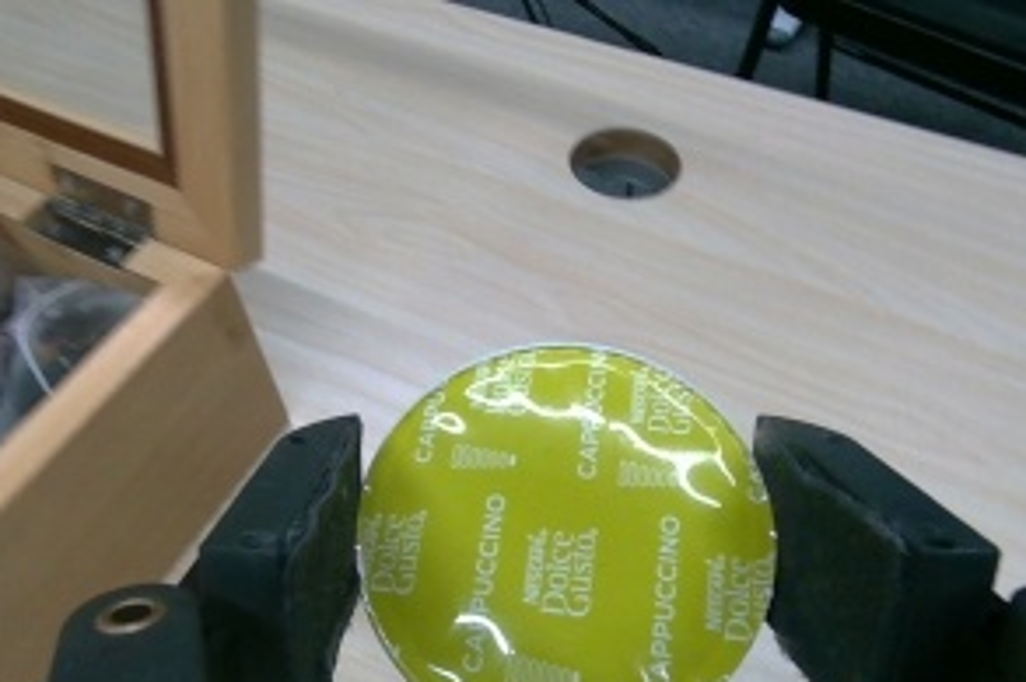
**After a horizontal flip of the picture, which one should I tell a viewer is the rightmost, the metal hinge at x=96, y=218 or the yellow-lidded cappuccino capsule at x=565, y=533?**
the metal hinge

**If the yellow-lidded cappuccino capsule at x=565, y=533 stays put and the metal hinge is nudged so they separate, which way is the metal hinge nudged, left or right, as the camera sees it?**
left

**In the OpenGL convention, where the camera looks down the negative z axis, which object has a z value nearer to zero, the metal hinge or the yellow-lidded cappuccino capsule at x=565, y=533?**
the yellow-lidded cappuccino capsule

